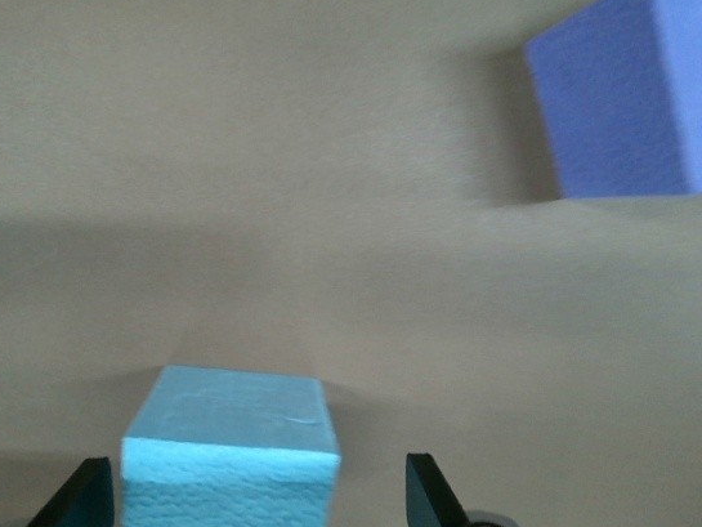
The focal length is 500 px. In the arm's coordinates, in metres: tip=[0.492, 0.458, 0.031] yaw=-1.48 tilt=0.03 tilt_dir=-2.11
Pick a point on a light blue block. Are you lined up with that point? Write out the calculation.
Light blue block: pixel (231, 458)
Going straight down, the gripper lands at: (260, 464)
Gap right in the image ≈ -0.005 m
Gap up in the image ≈ 0.021 m
Image right, in the arm's axes = (cos(yaw), sin(yaw)) = (cos(-1.48), sin(-1.48)) = (0.091, -0.996)
Image up, in the arm's axes = (-sin(yaw), cos(yaw)) = (0.996, 0.091)
Move = gap right × image right + gap up × image up = -0.005 × (0.091, -0.996) + 0.021 × (0.996, 0.091) = (0.020, 0.007) m
New position = tip + move = (0.492, 0.458) + (0.020, 0.007) = (0.512, 0.465) m
Distance to move = √(0.020² + 0.007²) = 0.021 m
Lined up (within 0.02 m)? 0.021 ≥ 0.02, so no
